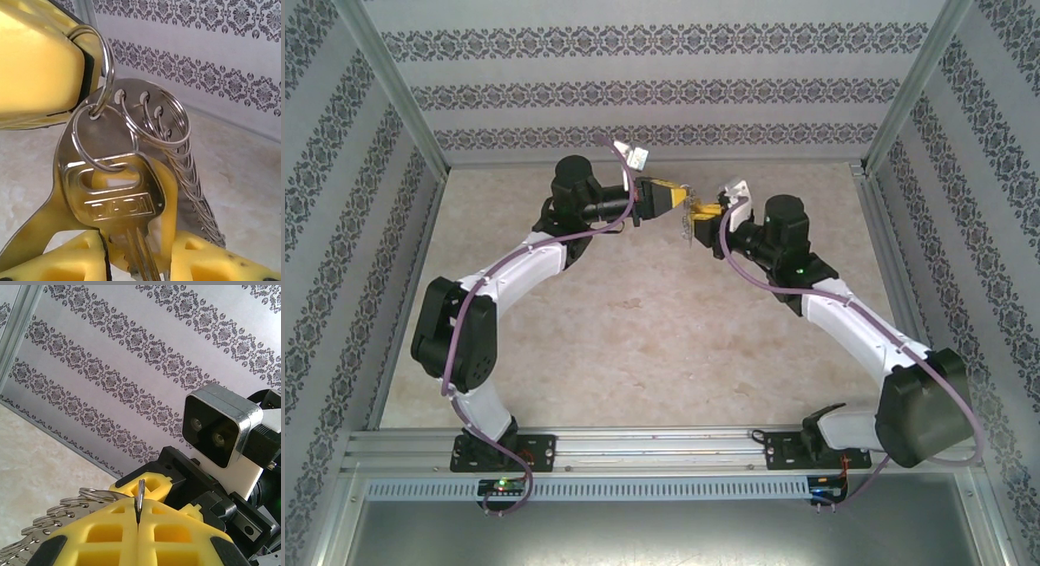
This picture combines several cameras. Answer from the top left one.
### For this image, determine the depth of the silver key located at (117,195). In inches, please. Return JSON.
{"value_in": 3.2}

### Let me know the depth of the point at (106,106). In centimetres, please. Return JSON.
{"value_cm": 7.6}

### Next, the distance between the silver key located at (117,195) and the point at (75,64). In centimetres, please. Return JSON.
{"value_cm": 3.7}

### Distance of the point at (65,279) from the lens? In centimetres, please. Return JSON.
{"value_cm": 7.1}

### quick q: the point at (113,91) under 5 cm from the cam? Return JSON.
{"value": false}

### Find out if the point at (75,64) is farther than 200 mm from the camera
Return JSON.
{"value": false}

